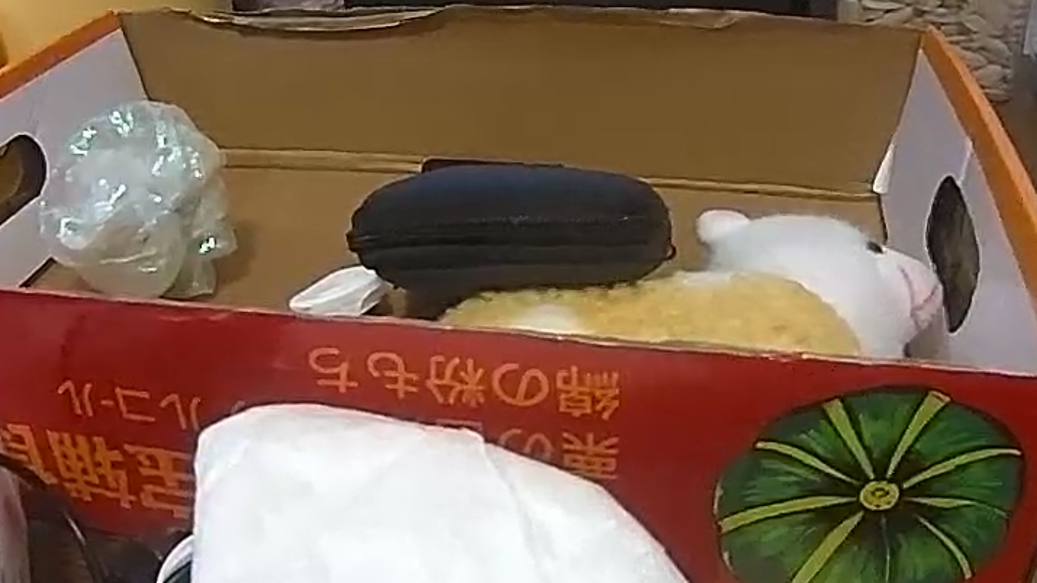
Query: If the robot picked up the black pouch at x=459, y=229, which horizontal direction would it need to carry it to reach the plush toy?
Result: right
Query: For grasp planning: is the width of the black pouch less than 0.5 in? Return a boolean.
Result: False
